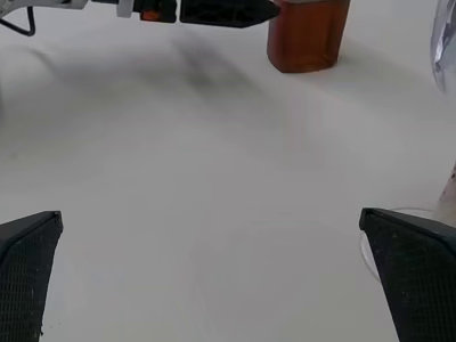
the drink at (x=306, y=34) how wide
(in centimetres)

5.5 cm

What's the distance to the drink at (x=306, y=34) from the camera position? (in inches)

13.4 in

